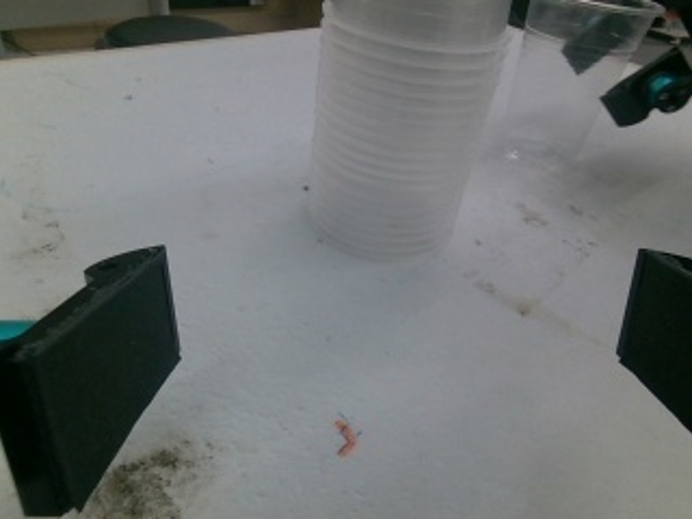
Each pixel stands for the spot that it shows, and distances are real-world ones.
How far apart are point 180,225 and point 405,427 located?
128mm

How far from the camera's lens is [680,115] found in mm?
417

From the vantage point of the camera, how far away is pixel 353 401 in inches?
5.69

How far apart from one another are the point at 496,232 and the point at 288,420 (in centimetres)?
14.3

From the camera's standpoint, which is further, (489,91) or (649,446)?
(489,91)

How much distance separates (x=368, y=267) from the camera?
197mm

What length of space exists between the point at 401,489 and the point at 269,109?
26.1 centimetres

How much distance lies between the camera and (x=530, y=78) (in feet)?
0.901

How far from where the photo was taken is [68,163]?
234 millimetres

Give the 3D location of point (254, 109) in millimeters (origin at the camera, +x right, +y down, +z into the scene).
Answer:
(-61, -100, 314)

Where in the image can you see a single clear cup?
[574, 87]

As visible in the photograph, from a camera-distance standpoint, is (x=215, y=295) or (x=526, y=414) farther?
(x=215, y=295)

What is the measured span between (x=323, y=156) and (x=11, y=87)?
235 millimetres

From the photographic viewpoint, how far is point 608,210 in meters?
0.260

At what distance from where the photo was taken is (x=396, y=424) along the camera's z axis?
0.459ft

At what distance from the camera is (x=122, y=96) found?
1.001 ft

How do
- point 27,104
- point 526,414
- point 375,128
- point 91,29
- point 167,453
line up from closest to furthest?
point 167,453, point 526,414, point 375,128, point 27,104, point 91,29

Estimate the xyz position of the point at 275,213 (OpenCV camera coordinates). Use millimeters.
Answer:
(-33, -22, 222)

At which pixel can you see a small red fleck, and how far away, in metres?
[347,435], 0.135 metres
